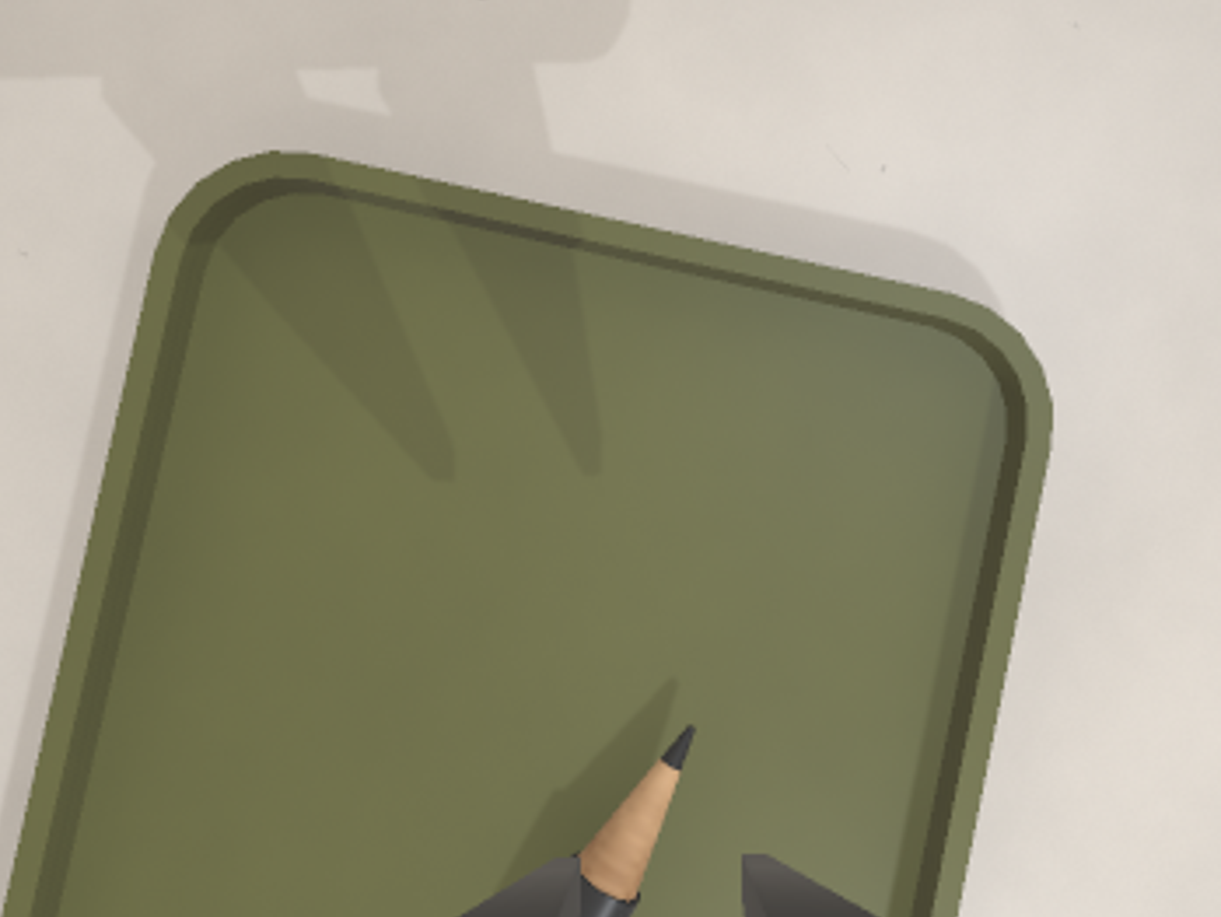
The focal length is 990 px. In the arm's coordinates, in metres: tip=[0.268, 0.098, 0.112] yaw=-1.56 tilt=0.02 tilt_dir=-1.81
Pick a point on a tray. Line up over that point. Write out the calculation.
Tray: at (516, 586)
Where the gripper would land: (653, 773)
Error right in the image ≈ -0.029 m
Error up in the image ≈ 0.037 m
Image right, in the arm's axes = (cos(yaw), sin(yaw)) = (cos(-1.56), sin(-1.56)) = (0.011, -1.000)
Image up, in the arm's axes = (-sin(yaw), cos(yaw)) = (1.000, 0.011)
Move = error right × image right + error up × image up = -0.029 × (0.011, -1.000) + 0.037 × (1.000, 0.011) = (0.037, 0.029) m
New position = tip + move = (0.268, 0.098) + (0.037, 0.029) = (0.305, 0.127) m
Length of the move = √(0.037² + 0.029²) = 0.047 m
Lined up before moving (within 0.02 m)? 0.047 ≥ 0.02, so no
